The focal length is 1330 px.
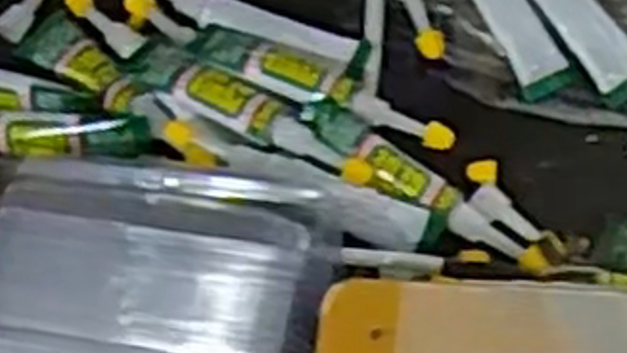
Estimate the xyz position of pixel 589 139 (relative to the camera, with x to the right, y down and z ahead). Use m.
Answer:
(0.084, -0.011, 0.400)

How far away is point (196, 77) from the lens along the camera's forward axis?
0.405m

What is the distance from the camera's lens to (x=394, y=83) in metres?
0.410

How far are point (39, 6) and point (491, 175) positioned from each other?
160mm

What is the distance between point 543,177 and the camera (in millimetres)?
396

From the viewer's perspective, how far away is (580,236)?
0.386 meters

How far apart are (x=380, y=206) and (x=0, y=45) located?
0.139m

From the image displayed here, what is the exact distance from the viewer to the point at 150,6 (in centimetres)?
43.2

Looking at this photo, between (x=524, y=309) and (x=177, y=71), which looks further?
(x=177, y=71)

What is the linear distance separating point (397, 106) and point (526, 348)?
96 millimetres

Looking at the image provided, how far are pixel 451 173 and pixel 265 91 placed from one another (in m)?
0.061

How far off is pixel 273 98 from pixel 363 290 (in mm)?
76

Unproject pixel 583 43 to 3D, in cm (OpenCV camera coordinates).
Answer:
(8.4, -4.1, 40.6)

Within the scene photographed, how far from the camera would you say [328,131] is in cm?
39.5

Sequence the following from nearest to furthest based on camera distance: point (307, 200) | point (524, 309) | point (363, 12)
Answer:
1. point (524, 309)
2. point (307, 200)
3. point (363, 12)

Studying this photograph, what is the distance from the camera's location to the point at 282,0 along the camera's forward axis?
42.9 centimetres

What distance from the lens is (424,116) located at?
0.403 metres

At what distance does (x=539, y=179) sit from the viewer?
39.6 centimetres

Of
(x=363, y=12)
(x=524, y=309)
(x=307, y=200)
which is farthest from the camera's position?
(x=363, y=12)

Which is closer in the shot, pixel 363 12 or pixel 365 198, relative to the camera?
pixel 365 198

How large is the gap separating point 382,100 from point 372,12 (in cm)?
3.6

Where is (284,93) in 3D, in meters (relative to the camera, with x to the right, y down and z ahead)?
(-0.009, -0.025, 0.402)

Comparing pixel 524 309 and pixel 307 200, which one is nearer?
pixel 524 309
